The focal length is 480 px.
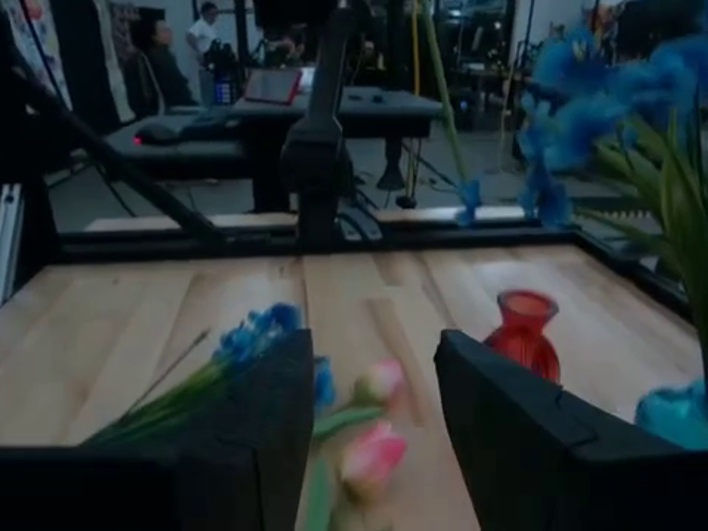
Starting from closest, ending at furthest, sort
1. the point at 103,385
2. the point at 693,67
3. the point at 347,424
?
1. the point at 693,67
2. the point at 347,424
3. the point at 103,385

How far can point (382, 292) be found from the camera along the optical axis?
54.1cm

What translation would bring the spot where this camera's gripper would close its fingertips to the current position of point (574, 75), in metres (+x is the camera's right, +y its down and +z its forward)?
(0.090, -0.102, 0.103)

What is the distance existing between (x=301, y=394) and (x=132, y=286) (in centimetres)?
51.9

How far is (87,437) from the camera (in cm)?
33.0

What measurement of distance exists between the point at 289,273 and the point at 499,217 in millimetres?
348

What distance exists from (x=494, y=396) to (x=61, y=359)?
441mm

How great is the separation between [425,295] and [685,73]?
1.189 feet

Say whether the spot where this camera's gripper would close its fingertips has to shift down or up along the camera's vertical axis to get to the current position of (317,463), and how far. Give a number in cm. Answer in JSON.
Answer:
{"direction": "down", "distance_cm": 11.1}

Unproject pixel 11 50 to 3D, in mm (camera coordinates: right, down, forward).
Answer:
(-363, -227, 489)

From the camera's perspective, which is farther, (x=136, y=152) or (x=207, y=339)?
(x=136, y=152)

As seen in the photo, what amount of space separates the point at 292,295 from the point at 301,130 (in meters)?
0.20

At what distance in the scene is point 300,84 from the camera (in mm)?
998

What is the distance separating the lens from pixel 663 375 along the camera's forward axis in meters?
0.42

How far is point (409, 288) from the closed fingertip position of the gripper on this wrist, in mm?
444

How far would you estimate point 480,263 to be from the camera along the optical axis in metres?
0.62

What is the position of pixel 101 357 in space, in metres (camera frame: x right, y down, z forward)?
(-0.225, 0.082, 0.415)

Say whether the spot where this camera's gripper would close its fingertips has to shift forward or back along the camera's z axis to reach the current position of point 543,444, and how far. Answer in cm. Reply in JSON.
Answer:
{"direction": "back", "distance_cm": 4.6}

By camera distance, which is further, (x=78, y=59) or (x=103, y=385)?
(x=78, y=59)

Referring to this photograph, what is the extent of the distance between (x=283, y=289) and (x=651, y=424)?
0.37 metres

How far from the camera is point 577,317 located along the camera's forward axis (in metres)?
0.50

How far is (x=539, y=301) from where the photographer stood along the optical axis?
1.022ft

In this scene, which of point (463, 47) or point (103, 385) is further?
point (463, 47)

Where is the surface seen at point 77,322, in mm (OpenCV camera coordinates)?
(-278, 57, 467)

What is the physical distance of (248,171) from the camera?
0.96 metres

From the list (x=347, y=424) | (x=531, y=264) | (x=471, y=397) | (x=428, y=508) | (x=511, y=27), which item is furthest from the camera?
(x=511, y=27)

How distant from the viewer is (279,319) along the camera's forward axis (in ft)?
1.29
